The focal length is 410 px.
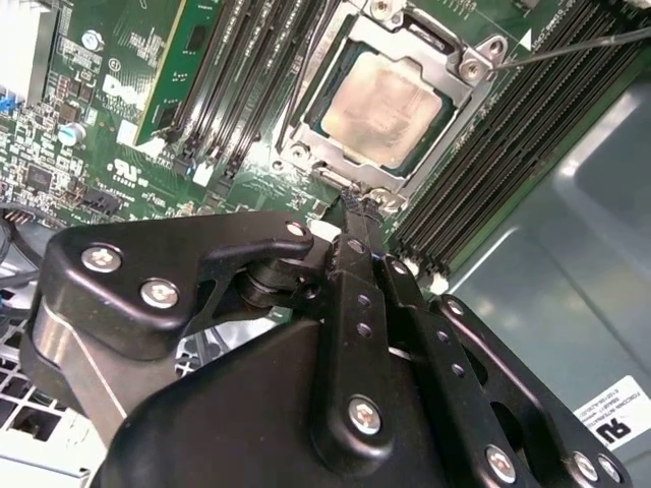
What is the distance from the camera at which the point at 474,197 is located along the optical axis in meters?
0.20

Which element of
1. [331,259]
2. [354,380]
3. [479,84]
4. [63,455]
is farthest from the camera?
[63,455]

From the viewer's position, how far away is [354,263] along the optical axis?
4.57 inches

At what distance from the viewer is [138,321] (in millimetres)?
63

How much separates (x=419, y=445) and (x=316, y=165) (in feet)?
0.47

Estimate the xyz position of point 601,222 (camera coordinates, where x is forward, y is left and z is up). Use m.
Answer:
(0.165, -0.115, 0.008)

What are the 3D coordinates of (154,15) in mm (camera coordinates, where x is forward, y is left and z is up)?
(163, 69, 93)

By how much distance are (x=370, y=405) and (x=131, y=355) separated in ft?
0.13

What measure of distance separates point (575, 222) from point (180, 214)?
0.625 ft

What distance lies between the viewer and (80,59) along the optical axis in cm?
17.2

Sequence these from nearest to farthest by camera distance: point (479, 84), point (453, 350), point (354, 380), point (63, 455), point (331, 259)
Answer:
point (354, 380) < point (453, 350) < point (331, 259) < point (479, 84) < point (63, 455)

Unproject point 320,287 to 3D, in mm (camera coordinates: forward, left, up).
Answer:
(109, 1, -12)

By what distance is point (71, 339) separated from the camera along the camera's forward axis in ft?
0.22

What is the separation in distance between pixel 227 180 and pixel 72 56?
0.08 meters

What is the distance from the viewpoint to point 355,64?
0.547 ft

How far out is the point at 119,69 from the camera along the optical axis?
0.17m

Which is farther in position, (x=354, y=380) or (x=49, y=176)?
(x=49, y=176)

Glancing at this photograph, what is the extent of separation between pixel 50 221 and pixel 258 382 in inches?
8.10

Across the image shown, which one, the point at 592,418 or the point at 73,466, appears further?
the point at 73,466

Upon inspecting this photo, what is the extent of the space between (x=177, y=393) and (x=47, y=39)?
176 millimetres

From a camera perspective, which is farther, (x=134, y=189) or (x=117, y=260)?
(x=134, y=189)

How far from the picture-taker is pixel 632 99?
178mm

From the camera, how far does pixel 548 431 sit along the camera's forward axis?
0.283 feet
